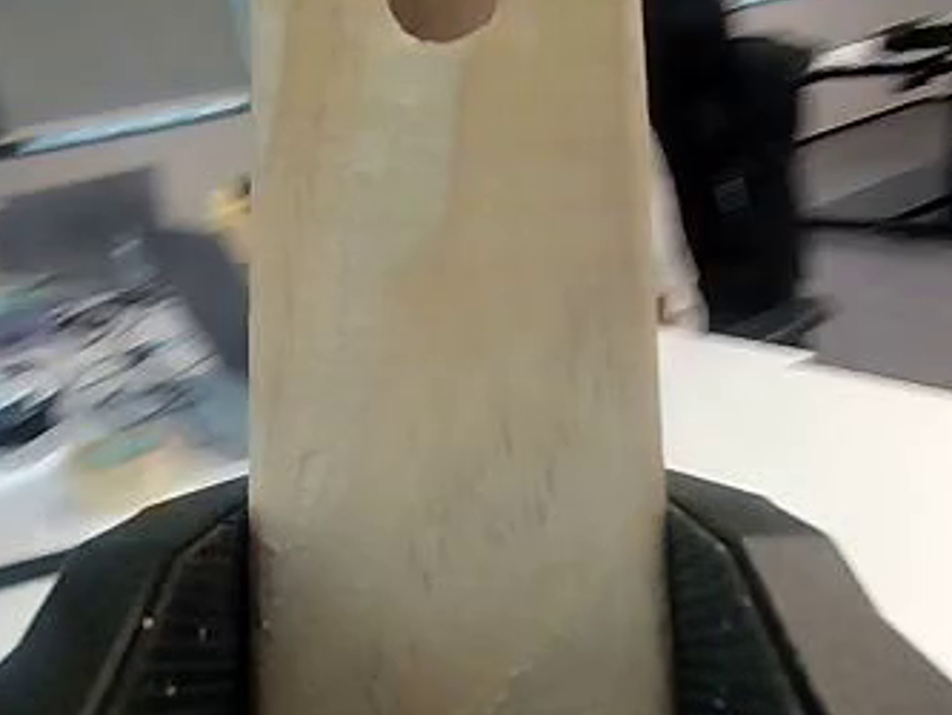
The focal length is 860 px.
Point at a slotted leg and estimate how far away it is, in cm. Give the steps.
Position in the image: (455, 264)
Opposite edges: (253, 377), (656, 377)
Size in the image = 656 − 253 = 403 px
Actual size ≈ 3.8 cm
Depth = focal length × actual size ÷ size in the image = 860 × 3.8 ÷ 403 = 8.1 cm
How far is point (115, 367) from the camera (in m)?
1.169
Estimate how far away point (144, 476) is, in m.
0.807
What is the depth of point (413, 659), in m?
0.077
